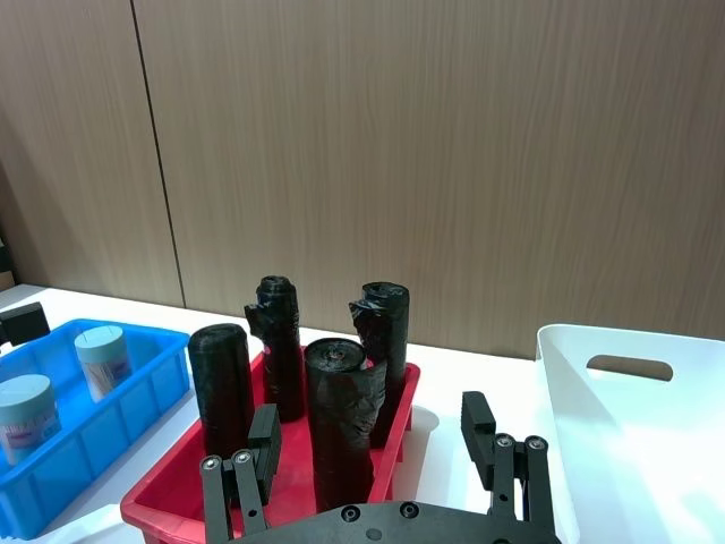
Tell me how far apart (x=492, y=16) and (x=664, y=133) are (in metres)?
0.219

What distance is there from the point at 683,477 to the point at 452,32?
1.657ft

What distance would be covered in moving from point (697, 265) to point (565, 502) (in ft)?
1.271

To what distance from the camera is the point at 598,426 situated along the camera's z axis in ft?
1.530

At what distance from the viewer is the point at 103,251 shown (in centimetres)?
77.8

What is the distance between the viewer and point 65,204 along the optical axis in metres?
0.765

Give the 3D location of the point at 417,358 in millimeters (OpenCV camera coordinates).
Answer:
(79, 119, 616)

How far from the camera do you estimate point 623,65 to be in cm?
45.3

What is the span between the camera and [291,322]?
1.474 ft

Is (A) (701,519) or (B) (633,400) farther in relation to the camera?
(B) (633,400)

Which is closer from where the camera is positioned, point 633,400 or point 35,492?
point 35,492

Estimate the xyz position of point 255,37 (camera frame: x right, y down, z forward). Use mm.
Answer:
(-134, -299, 564)

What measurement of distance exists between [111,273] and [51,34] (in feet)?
1.246

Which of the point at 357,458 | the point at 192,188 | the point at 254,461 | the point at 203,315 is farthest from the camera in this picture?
the point at 203,315

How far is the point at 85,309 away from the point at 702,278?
2.970ft

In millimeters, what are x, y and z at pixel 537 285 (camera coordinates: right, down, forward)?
(224, 16, 563)

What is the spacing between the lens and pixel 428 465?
1.429ft

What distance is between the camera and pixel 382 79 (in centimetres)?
53.4

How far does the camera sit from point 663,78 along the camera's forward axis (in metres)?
0.446

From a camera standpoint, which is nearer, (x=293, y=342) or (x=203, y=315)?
(x=293, y=342)

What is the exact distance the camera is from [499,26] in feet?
1.562

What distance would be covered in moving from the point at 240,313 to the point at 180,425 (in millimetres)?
264

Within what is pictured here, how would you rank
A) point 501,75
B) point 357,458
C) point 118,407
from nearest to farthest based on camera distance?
1. point 357,458
2. point 118,407
3. point 501,75
